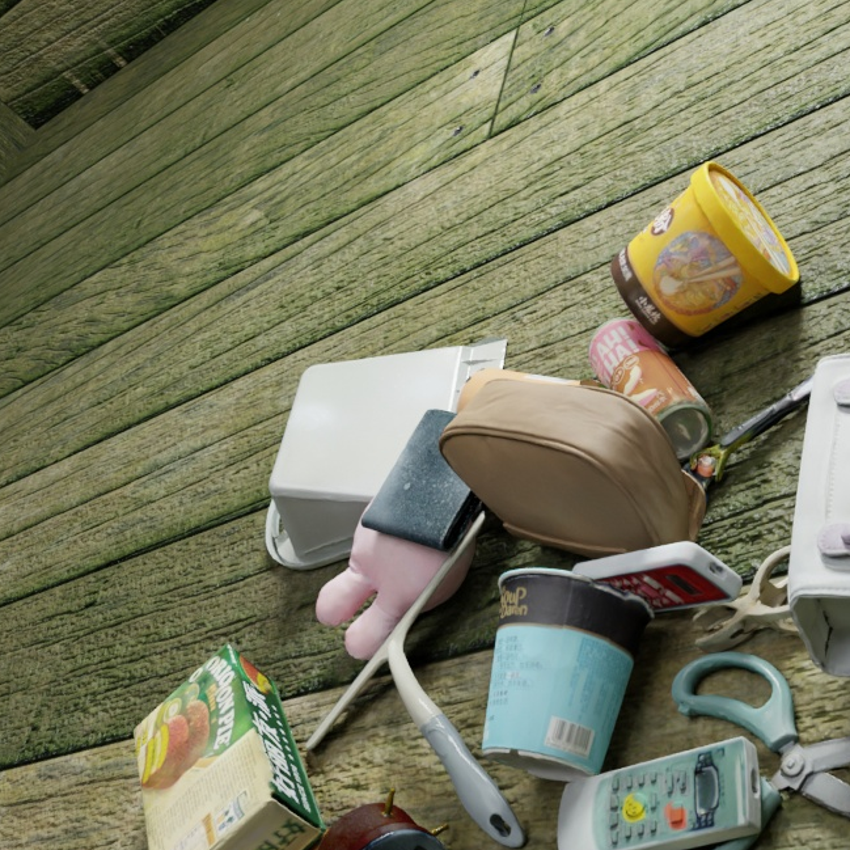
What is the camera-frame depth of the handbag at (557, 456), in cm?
88.2
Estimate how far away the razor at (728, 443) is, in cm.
88.5
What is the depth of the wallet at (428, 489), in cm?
98.7
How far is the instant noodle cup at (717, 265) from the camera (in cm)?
97.2
